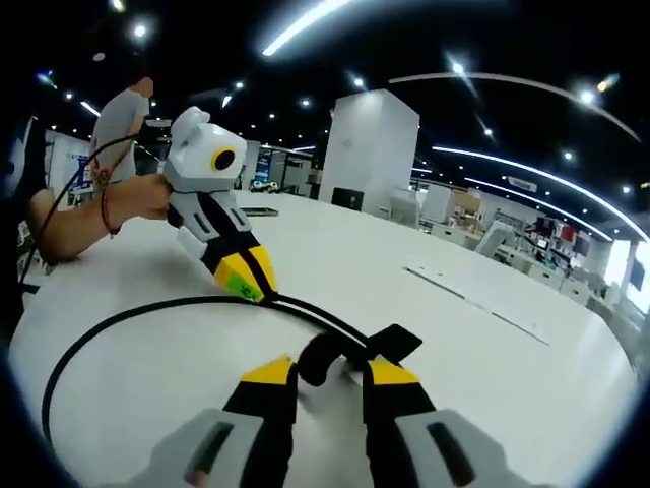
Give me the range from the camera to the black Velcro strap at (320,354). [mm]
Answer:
Its depth is about 117 mm.
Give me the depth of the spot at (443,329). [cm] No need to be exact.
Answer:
It's about 19 cm away.
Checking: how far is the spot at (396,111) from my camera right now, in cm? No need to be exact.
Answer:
Close to 247 cm.
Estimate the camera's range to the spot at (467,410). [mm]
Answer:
Roughly 93 mm from the viewpoint.
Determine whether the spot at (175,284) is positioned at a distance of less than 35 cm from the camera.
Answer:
Yes
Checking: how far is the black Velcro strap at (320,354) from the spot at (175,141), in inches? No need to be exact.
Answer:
I get 8 in.
